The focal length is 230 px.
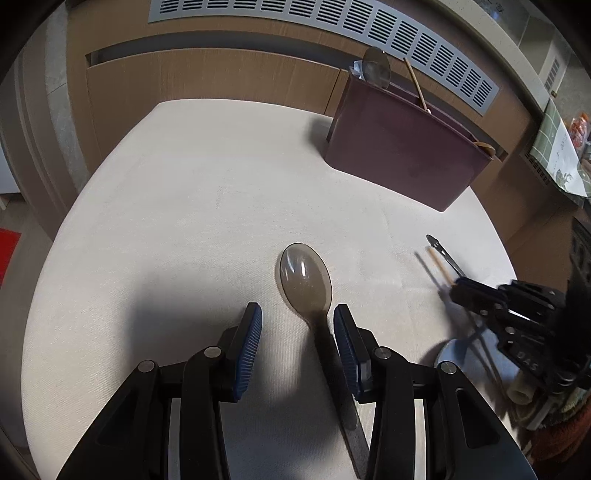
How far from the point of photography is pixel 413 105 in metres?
0.157

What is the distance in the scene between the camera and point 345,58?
24.0 cm

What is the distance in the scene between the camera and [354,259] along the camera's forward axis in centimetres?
17.0

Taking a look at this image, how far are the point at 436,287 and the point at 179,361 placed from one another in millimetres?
208

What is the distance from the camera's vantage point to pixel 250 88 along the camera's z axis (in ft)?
0.905

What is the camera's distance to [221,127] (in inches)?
9.19

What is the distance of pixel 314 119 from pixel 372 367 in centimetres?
33.3

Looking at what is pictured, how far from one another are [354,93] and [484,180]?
0.465 m

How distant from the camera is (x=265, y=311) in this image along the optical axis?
0.431 feet

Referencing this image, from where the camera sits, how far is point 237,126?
24.3 centimetres

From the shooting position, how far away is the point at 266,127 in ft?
0.835

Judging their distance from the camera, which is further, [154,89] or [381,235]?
[154,89]

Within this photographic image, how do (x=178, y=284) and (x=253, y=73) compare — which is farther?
(x=253, y=73)

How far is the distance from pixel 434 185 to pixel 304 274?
199 millimetres

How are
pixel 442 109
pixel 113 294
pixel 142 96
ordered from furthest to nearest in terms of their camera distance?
pixel 442 109 → pixel 142 96 → pixel 113 294

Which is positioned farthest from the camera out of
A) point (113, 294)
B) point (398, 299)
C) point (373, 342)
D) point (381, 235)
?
point (381, 235)

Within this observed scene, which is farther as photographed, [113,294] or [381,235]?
[381,235]

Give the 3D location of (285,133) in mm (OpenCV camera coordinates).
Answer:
(-13, -144, 255)

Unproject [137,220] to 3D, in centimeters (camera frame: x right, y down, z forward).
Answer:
(-12.0, -2.2, 14.0)

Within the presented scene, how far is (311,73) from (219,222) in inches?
10.70

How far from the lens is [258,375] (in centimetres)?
10.9

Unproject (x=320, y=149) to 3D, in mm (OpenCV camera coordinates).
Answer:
(28, -120, 251)

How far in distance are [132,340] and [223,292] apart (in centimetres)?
6.5
